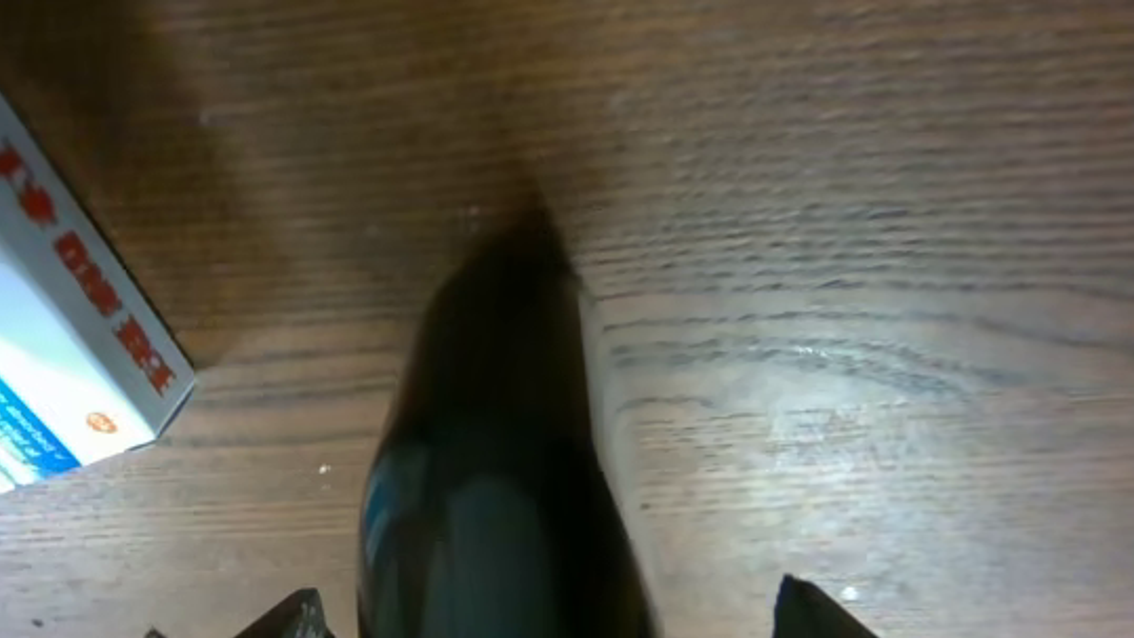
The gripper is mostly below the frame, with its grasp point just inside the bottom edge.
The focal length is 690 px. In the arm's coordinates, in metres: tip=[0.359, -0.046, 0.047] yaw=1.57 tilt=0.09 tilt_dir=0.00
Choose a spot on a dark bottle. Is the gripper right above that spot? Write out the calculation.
Dark bottle: at (503, 609)
Where the gripper would land: (525, 411)
Error right in the image ≈ -0.002 m
Error up in the image ≈ 0.022 m, after correcting for the viewing angle (in raw pixels, the point is below the landing spot)
Image right, in the arm's axes = (cos(yaw), sin(yaw)) = (cos(1.57), sin(1.57)) = (0.001, 1.000)
Image up, in the arm's axes = (-sin(yaw), cos(yaw)) = (-1.000, 0.001)
Move = error right × image right + error up × image up = -0.002 × (0.001, 1.000) + 0.022 × (-1.000, 0.001) = (-0.022, -0.002) m
New position = tip + move = (0.359, -0.046) + (-0.022, -0.002) = (0.337, -0.048) m
Distance to move = √((-0.022)² + (-0.002)²) = 0.022 m
Lined up (within 0.02 m)? 0.022 ≥ 0.02, so no
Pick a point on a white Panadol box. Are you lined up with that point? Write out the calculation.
White Panadol box: at (28, 375)
Where the gripper would land: (525, 411)
Error right in the image ≈ -0.081 m
Error up in the image ≈ 0.022 m
Image right, in the arm's axes = (cos(yaw), sin(yaw)) = (cos(1.57), sin(1.57)) = (0.001, 1.000)
Image up, in the arm's axes = (-sin(yaw), cos(yaw)) = (-1.000, 0.001)
Move = error right × image right + error up × image up = -0.081 × (0.001, 1.000) + 0.022 × (-1.000, 0.001) = (-0.022, -0.081) m
New position = tip + move = (0.359, -0.046) + (-0.022, -0.081) = (0.337, -0.127) m
Distance to move = √((-0.022)² + (-0.081)²) = 0.084 m
Lined up (within 0.02 m)? 0.084 ≥ 0.02, so no
